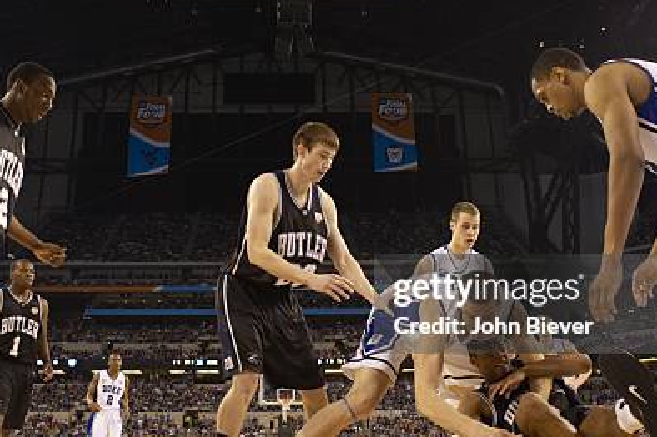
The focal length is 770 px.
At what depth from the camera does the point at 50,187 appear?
24.7 m

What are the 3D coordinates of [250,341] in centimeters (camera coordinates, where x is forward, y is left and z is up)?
(403, 40, -64)

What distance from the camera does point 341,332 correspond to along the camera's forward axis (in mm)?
25580

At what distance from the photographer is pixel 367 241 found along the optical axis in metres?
24.2

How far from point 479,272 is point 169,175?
21602 millimetres

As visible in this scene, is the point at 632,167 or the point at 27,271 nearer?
the point at 632,167

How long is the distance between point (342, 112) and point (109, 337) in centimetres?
1069

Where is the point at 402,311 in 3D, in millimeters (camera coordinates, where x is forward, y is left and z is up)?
(3862, -362, -454)

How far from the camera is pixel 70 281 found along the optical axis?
24321 millimetres

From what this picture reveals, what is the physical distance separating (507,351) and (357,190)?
21.8 meters

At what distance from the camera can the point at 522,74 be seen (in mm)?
20647

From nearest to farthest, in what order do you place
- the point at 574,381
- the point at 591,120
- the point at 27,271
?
the point at 574,381, the point at 27,271, the point at 591,120

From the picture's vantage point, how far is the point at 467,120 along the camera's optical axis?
80.6 ft

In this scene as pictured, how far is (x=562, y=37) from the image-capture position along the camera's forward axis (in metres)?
17.2

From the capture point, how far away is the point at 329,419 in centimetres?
363

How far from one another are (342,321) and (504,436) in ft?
77.6

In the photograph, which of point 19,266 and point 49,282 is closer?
point 19,266

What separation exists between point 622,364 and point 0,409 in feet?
16.8

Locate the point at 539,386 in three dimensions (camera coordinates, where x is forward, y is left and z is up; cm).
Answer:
(373, -99, -78)

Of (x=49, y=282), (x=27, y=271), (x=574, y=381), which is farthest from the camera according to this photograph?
(x=49, y=282)

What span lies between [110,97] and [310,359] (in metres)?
21.9

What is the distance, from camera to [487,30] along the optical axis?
19.1 m

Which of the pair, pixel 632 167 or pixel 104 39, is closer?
pixel 632 167
